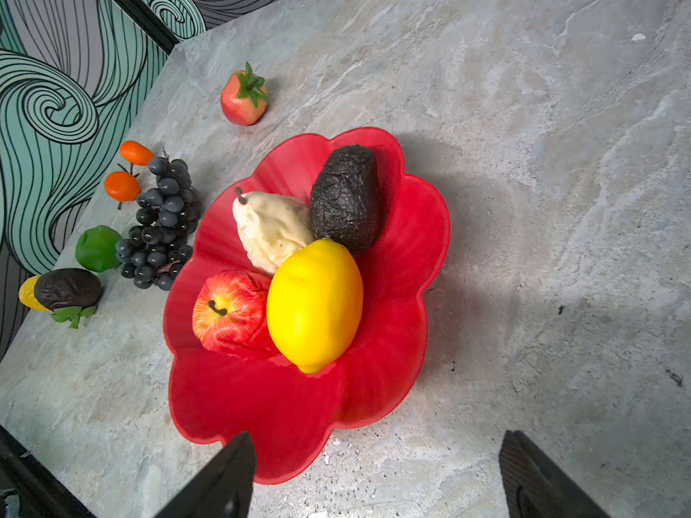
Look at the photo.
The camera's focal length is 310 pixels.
Query: What's the distance from my viewpoint to the red fruit bowl at column 230, row 395? Answer in mm.
Result: Approximately 241 mm.
Query: Looking at this photo, what's the depth of the big smooth lemon at column 316, row 292? Answer in mm.
Result: Approximately 207 mm.
Query: Determine the physical width of the big smooth lemon at column 316, row 292. Answer in mm.
Result: Approximately 75 mm.
Query: From the red fruit bowl at column 230, row 395, how far is the red apple at column 230, row 328? Answer in mm.
Result: Approximately 55 mm.
Query: Which one is closer up, the dark fruit at column 150, row 234 or the small yellow fruit at column 28, row 299?
Result: The dark fruit.
